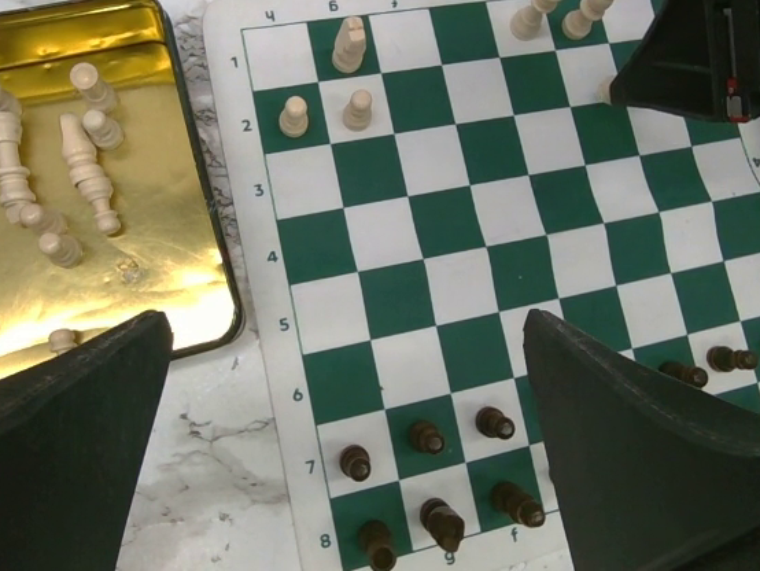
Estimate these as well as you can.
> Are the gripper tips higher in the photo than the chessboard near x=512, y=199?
no
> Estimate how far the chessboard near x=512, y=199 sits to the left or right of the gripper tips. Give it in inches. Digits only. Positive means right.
+3.5
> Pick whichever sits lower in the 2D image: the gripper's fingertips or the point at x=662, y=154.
the gripper's fingertips
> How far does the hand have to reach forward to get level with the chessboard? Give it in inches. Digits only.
6.3
